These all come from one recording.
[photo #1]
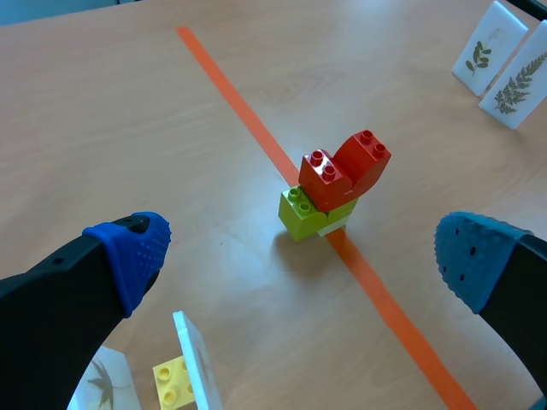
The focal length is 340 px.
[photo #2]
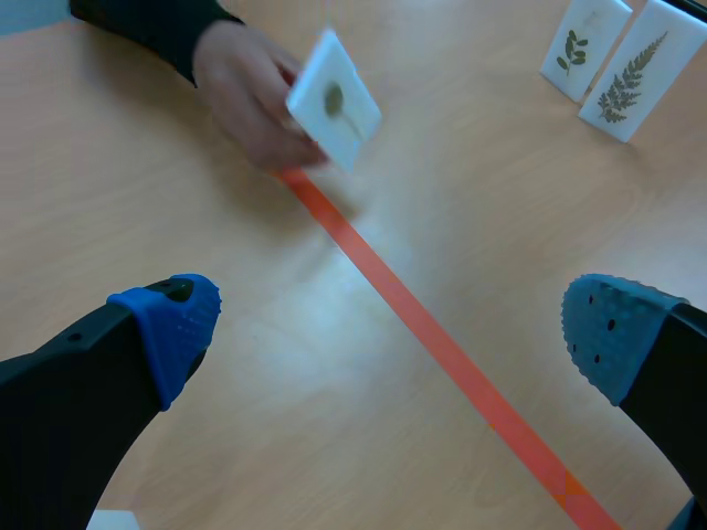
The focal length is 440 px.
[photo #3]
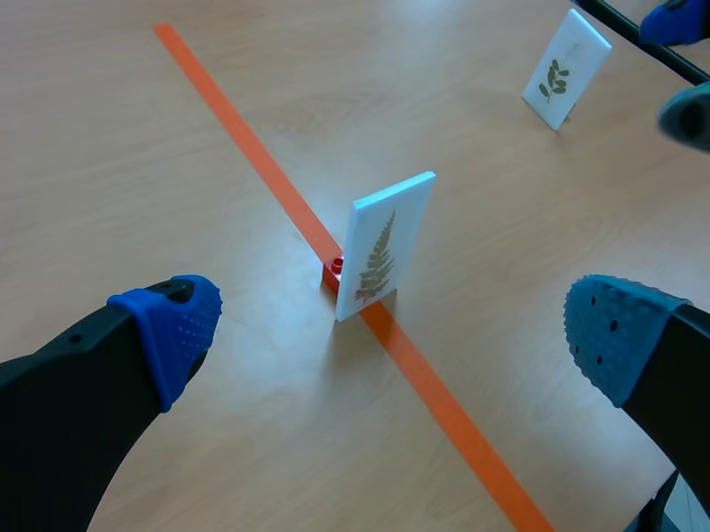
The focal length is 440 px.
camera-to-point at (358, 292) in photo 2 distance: 12.5 inches.
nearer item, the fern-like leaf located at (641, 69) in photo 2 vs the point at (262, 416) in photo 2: The point at (262, 416) in photo 2.
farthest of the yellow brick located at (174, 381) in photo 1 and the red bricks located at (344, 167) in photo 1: The red bricks.
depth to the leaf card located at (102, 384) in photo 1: 7.6 inches.
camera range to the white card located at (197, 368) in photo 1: 7.2 inches.
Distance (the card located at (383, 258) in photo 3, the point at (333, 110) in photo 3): 8.3 inches.
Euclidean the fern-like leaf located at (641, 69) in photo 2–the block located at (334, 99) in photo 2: 11.3 inches.
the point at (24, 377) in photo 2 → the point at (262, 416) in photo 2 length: 8.6 inches.
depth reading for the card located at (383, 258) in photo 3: 10.9 inches.
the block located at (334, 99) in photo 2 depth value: 11.3 inches.
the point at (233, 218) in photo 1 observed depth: 12.8 inches.
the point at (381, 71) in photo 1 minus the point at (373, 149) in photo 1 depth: 8.4 inches.
